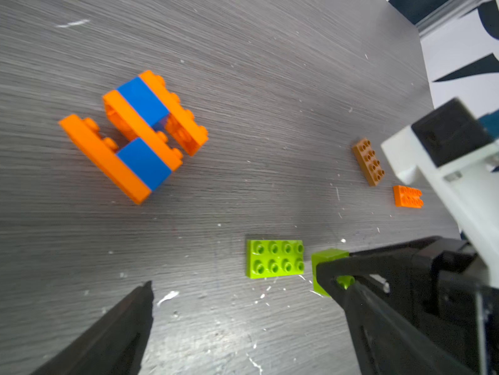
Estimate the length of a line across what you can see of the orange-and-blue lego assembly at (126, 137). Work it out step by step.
Actual size: about 7.4 cm
Endpoints: (97, 165), (175, 94)
Apparent size = sqrt((175 - 97)^2 + (165 - 94)^2) = 105 px
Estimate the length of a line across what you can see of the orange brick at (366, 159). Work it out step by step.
Actual size: about 6.4 cm
Endpoints: (358, 141), (378, 182)
Apparent size = sqrt((378 - 358)^2 + (182 - 141)^2) = 46 px
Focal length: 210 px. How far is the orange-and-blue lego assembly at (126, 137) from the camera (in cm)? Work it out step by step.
Depth = focal length * actual size / apparent size = 210 * 7.4 / 105 = 14.8 cm
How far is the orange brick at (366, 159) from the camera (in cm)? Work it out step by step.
Depth = focal length * actual size / apparent size = 210 * 6.4 / 46 = 29.2 cm
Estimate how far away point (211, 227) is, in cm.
18.9
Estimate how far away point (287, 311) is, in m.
0.211
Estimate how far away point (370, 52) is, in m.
0.405
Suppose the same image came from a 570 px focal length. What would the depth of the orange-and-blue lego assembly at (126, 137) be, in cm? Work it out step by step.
Depth = focal length * actual size / apparent size = 570 * 7.4 / 105 = 40.2 cm
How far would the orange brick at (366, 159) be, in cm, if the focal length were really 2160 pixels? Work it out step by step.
Depth = focal length * actual size / apparent size = 2160 * 6.4 / 46 = 300.5 cm
